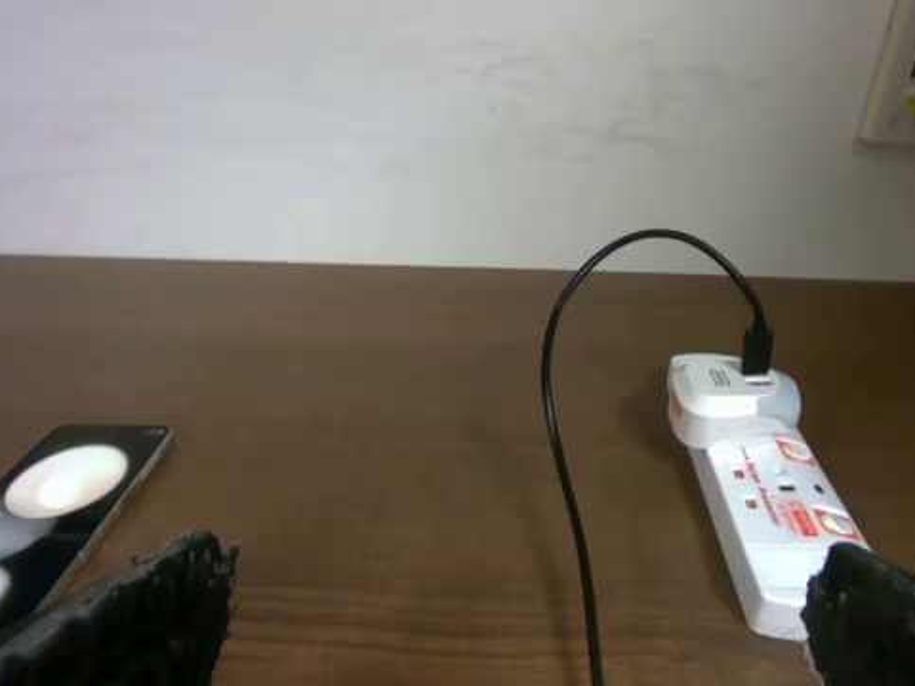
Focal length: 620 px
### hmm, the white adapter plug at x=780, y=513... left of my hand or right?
Right

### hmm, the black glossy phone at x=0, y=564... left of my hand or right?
Left

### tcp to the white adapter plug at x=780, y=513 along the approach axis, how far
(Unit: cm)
Approx. 17.1 centimeters

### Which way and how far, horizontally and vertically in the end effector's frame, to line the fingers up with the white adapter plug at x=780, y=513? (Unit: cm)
Right: 12.5 centimeters, down: 13.3 centimeters

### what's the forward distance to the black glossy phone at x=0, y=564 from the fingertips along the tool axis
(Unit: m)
Approx. 0.144 meters

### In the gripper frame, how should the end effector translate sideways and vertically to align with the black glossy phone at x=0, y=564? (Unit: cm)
Left: 24.7 centimeters, down: 14.3 centimeters

